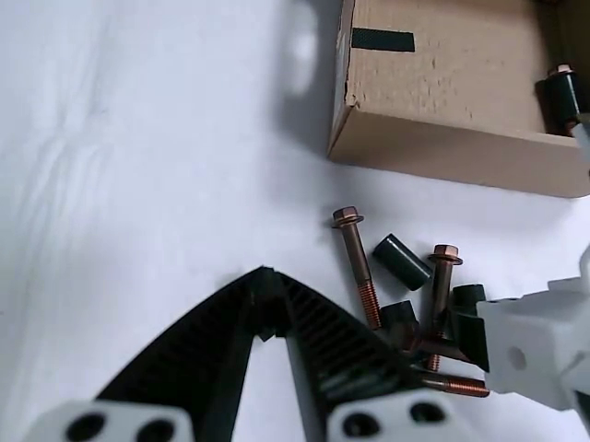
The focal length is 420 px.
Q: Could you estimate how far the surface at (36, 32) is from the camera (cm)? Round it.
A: Around 28 cm
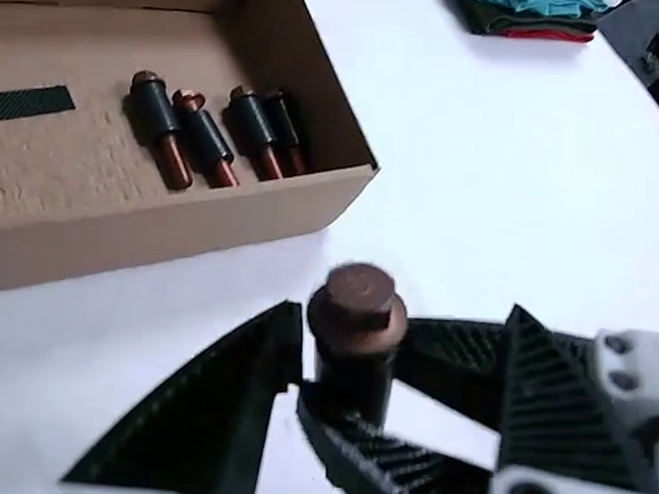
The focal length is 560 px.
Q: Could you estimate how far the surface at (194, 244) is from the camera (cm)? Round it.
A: Around 29 cm
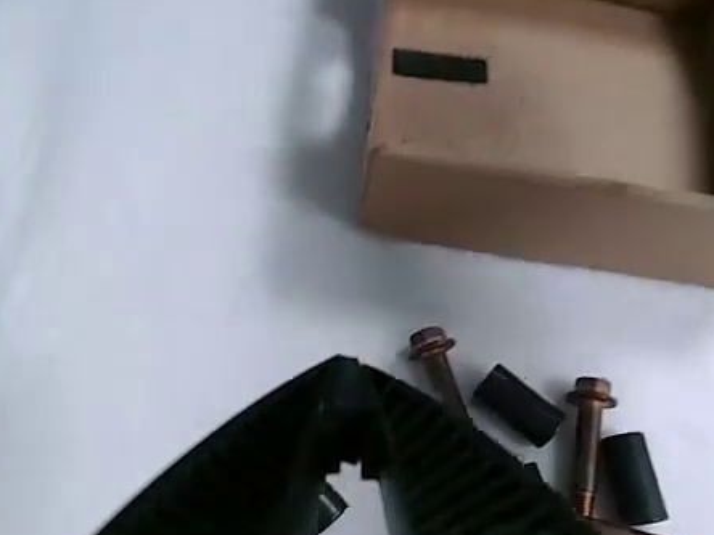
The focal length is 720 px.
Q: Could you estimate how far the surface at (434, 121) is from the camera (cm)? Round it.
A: Around 36 cm
